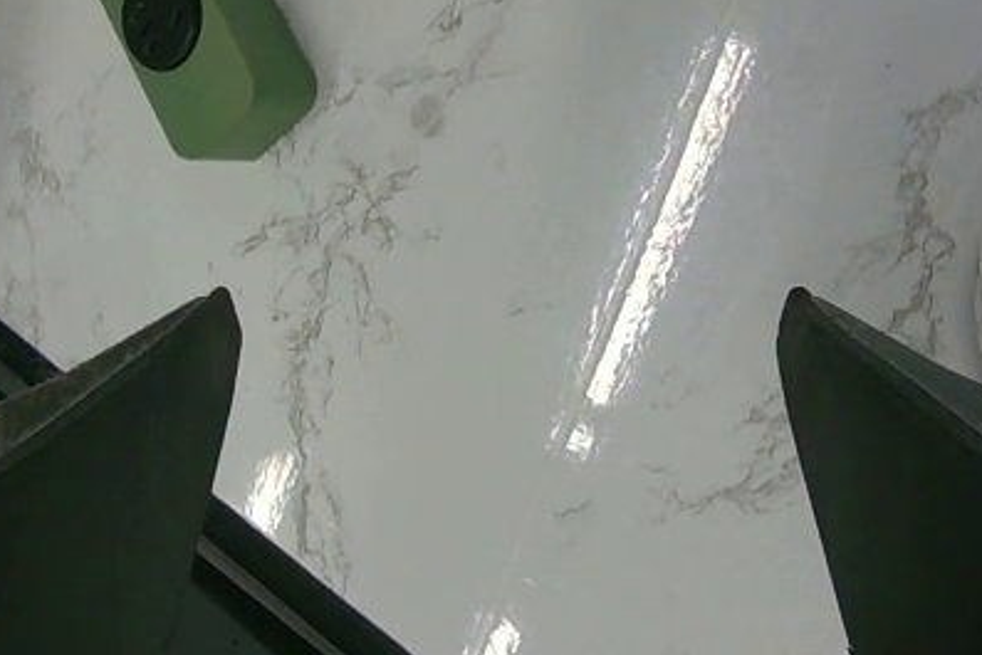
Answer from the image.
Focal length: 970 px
<question>Advancing 40 centimetres: do the gripper fingertips pass the green power strip? Yes or no?</question>
<answer>Yes</answer>
<question>Which sideways move, left or right, lines the gripper up with the green power strip?</question>
<answer>Left</answer>
